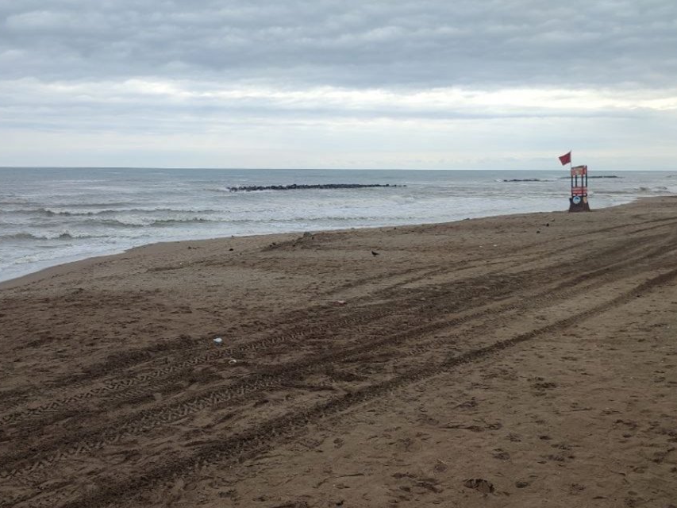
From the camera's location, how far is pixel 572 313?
769cm

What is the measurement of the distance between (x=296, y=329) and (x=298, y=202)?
117ft

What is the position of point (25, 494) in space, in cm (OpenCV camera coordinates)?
(-176, 135, 351)

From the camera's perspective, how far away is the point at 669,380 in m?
5.28

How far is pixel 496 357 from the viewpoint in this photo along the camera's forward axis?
5.96 metres

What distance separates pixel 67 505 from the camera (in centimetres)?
341

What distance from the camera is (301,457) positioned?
394 centimetres

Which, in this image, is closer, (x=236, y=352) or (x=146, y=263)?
(x=236, y=352)

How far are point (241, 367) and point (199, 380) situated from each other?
1.55ft

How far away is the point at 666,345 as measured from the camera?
20.6 feet

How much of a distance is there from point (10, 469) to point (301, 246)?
11422 millimetres

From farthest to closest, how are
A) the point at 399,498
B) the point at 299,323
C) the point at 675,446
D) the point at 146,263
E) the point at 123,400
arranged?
the point at 146,263 → the point at 299,323 → the point at 123,400 → the point at 675,446 → the point at 399,498

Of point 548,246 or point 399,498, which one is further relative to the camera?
point 548,246

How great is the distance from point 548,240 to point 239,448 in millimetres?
12345

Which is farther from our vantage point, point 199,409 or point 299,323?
point 299,323

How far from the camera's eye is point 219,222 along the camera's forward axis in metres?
26.8

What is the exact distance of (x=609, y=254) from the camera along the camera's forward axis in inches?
491

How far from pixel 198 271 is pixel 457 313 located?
5.44 metres

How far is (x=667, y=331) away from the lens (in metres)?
6.79

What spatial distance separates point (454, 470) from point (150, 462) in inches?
71.1

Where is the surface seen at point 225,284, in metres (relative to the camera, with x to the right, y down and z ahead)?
(-1.77, 0.48, 10.01)

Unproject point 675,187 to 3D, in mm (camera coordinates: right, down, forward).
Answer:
(29644, -5852, 60273)

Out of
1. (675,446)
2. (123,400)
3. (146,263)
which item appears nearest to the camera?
(675,446)
